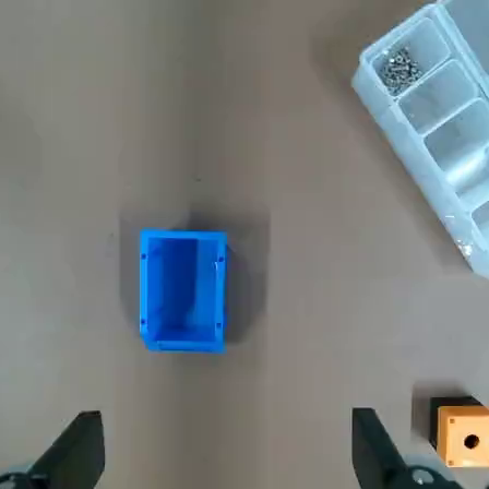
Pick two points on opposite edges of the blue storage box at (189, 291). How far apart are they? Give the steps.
Physical size ≈ 11.1 cm
Edges: (140, 290), (224, 292)
Apparent size = √((224 - 140)² + (292 - 290)²) = 84 px
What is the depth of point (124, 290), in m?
0.642
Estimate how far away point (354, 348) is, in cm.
64.5
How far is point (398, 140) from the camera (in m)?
0.573
